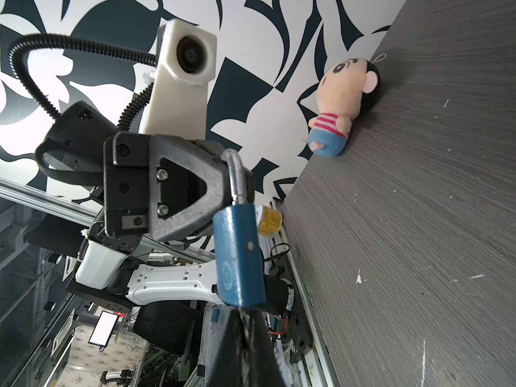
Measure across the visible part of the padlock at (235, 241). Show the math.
True span ~ 6.2 cm
Edges: (227, 149), (242, 307)
Apparent span = sqrt((242 - 227)**2 + (307 - 149)**2) = 159 px
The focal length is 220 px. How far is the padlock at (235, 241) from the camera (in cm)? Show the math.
Depth = focal length * true span / apparent span = 220 * 6.2 / 159 = 8.6 cm
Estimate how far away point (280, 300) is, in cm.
40.7
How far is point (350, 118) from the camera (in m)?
0.411
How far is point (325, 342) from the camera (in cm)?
32.8
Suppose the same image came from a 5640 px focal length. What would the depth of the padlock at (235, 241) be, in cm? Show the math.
Depth = focal length * true span / apparent span = 5640 * 6.2 / 159 = 219.9 cm
